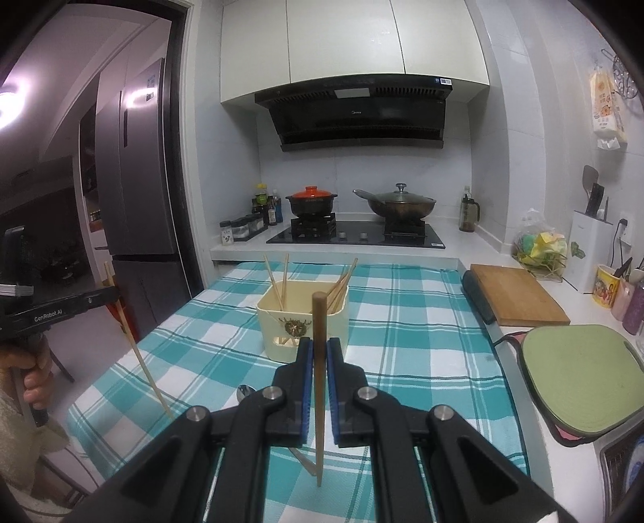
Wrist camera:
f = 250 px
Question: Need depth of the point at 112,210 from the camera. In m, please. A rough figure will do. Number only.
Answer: 1.10

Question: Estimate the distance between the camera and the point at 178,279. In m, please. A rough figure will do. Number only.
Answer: 1.11

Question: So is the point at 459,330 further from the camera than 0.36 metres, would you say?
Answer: Yes.

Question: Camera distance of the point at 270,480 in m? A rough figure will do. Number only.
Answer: 0.24

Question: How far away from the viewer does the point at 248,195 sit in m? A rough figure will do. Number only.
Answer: 1.32

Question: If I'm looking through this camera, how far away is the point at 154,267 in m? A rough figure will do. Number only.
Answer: 1.14

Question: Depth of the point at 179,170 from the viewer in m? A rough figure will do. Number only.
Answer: 0.84

